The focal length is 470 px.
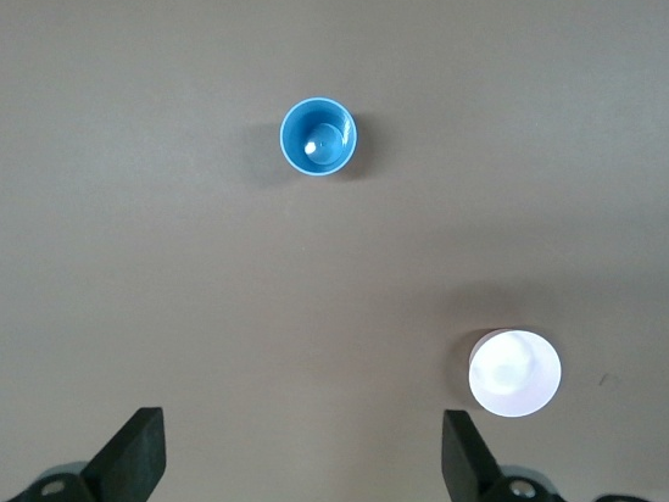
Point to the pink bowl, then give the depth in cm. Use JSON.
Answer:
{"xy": [516, 373], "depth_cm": 64.2}

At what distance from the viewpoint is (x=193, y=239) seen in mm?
635

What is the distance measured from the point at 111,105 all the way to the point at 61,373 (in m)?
0.38

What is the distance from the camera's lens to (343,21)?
591 millimetres

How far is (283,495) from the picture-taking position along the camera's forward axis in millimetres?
686

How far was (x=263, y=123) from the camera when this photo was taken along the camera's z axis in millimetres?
612

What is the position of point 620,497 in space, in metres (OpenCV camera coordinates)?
(0.062, 0.053, 0.100)

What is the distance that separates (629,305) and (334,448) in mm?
453

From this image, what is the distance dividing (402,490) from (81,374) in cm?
49.4

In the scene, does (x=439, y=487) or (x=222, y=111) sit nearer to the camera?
(x=222, y=111)

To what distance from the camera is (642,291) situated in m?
0.63

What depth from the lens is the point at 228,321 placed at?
650mm

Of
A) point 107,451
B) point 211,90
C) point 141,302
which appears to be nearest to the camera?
point 107,451

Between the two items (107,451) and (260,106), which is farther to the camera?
(260,106)

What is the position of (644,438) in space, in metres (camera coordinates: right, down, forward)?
(0.438, 0.265, 0.658)

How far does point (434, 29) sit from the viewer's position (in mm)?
590

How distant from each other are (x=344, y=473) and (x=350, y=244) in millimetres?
336

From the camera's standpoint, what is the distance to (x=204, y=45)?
599 mm
